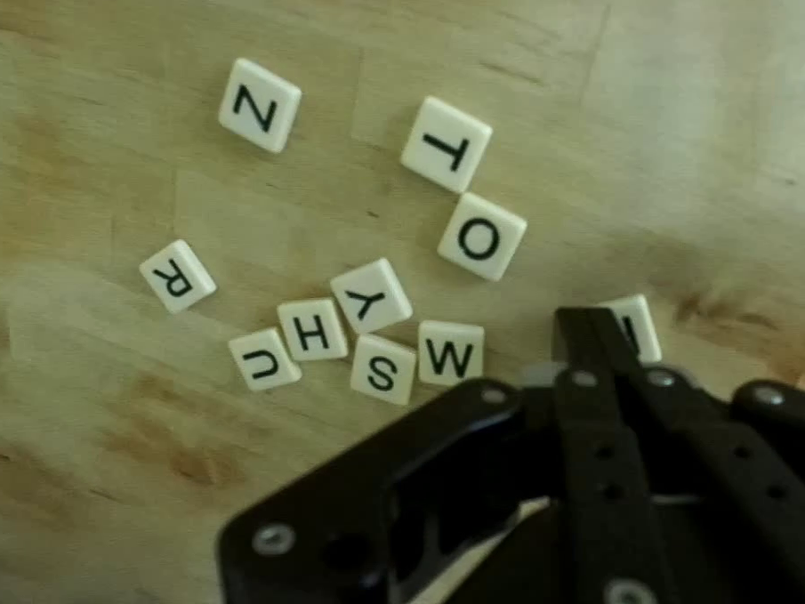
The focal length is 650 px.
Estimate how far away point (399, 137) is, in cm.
17.0
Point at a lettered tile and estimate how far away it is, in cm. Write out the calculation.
Location: (447, 140)
Endpoints: (428, 178), (462, 111)
Span in the image = √((462 - 428)² + (178 - 111)²) = 75 px
True span ≈ 1.9 cm
Depth = focal length × true span / span in the image = 650 × 1.9 / 75 = 16.5 cm
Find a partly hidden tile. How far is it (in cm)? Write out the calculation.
Location: (384, 358)
Endpoints: (353, 362), (414, 376)
Span in the image = √((414 - 353)² + (376 - 362)²) = 63 px
True span ≈ 1.9 cm
Depth = focal length × true span / span in the image = 650 × 1.9 / 63 = 19.6 cm
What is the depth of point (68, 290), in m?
0.220
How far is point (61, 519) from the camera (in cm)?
26.7
